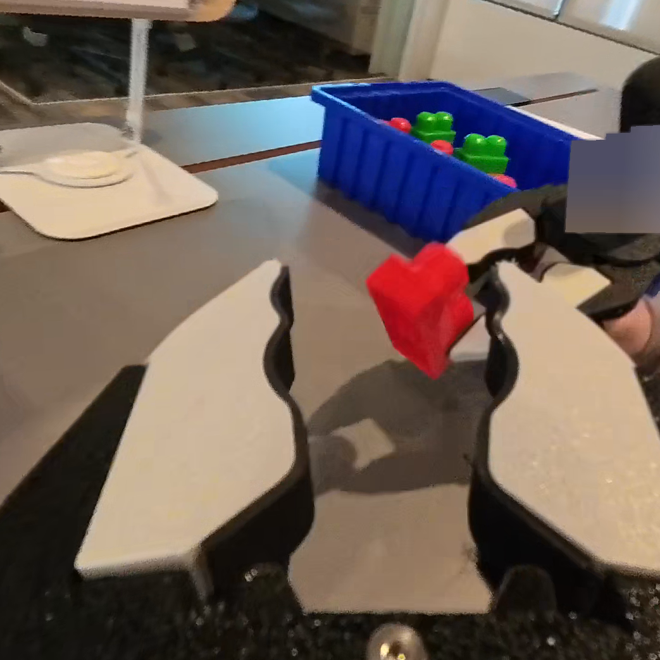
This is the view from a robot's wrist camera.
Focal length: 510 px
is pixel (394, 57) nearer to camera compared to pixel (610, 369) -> No.
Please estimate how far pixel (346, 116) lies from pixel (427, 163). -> 11.3 centimeters.
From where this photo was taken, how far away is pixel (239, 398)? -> 8.8 centimeters.
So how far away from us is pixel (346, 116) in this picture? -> 53.7 centimeters.
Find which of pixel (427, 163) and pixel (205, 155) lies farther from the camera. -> Pixel (205, 155).
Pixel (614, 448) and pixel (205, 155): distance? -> 61.5 centimeters.
